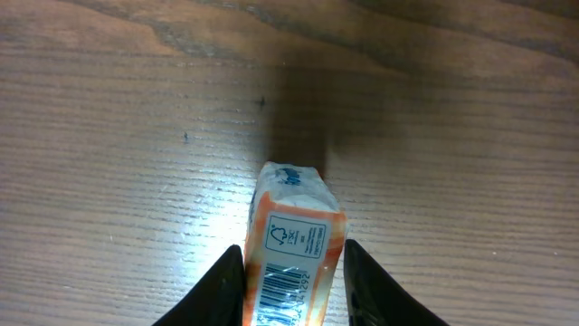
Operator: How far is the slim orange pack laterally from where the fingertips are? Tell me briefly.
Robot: Close to 0.3 centimetres to the right.
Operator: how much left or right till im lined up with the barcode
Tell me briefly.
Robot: 0.1 centimetres to the left.
